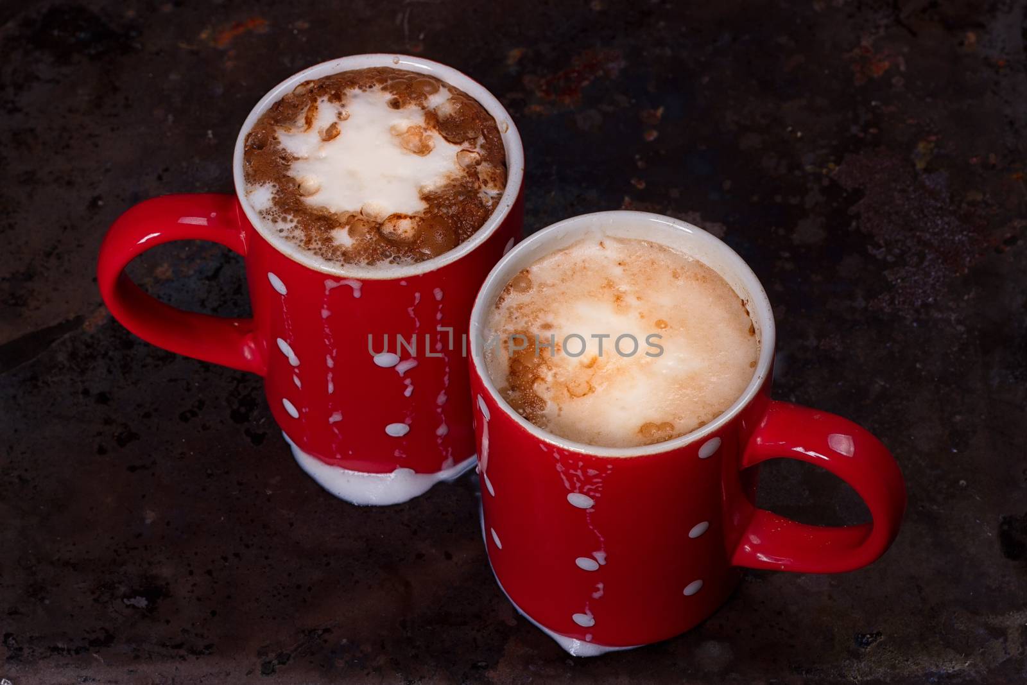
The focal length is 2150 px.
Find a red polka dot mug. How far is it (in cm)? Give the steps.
Location: (332, 323)
Edges: (153, 199), (474, 440)
Apparent span = √((474 − 153)² + (440 − 199)²) = 401 px
Physical span ≈ 11.5 cm
Depth = focal length × physical span ÷ apparent span = 2150 × 11.5 ÷ 401 = 61.7 cm
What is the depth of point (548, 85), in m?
0.747
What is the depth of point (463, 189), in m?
0.603
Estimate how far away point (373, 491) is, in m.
0.657
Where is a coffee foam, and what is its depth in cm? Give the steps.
Location: (617, 311)
Edges: (486, 334), (757, 348)
Apparent span = √((757 − 486)² + (348 − 334)²) = 271 px
Physical span ≈ 7.3 cm
Depth = focal length × physical span ÷ apparent span = 2150 × 7.3 ÷ 271 = 57.9 cm
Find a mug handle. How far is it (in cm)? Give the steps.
Location: (167, 316)
Edges: (144, 201), (214, 361)
Apparent span = √((214 − 144)² + (361 − 201)²) = 175 px
Physical span ≈ 5.0 cm
Depth = focal length × physical span ÷ apparent span = 2150 × 5.0 ÷ 175 = 61.4 cm
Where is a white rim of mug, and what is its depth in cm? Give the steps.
Location: (628, 217)
Edges: (472, 318), (773, 330)
Apparent span = √((773 − 472)² + (330 − 318)²) = 301 px
Physical span ≈ 8.1 cm
Depth = focal length × physical span ÷ apparent span = 2150 × 8.1 ÷ 301 = 57.9 cm
